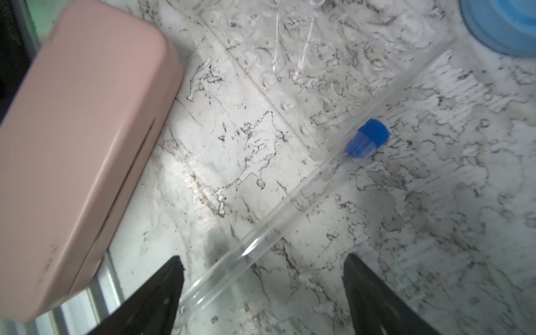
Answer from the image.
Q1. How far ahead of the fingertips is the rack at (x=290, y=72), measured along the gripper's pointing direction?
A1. Approximately 75 mm

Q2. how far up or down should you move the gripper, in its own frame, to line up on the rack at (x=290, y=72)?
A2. Up 80 mm

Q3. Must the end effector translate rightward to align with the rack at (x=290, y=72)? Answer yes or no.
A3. Yes

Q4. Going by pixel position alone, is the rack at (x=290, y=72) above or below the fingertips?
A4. Above

